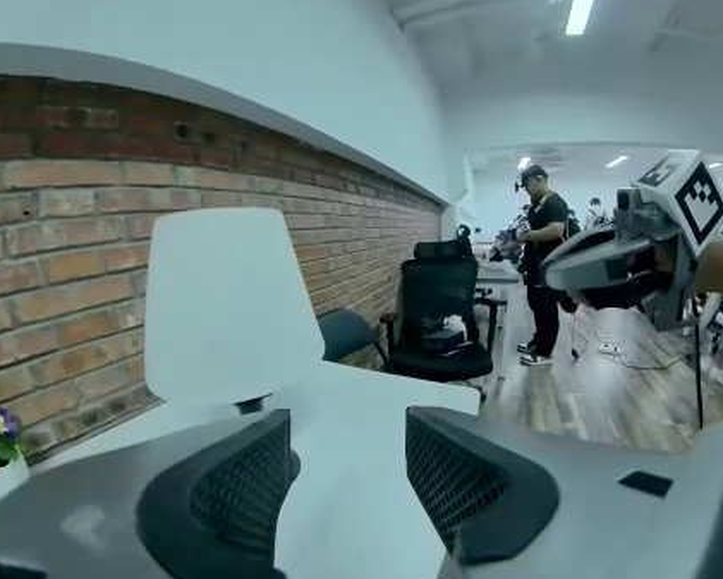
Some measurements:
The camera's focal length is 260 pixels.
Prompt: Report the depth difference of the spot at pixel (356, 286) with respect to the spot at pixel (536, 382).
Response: -0.37 m

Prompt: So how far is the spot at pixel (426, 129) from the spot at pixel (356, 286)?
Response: 1.67 m

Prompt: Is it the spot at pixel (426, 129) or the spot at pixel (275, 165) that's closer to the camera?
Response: the spot at pixel (275, 165)

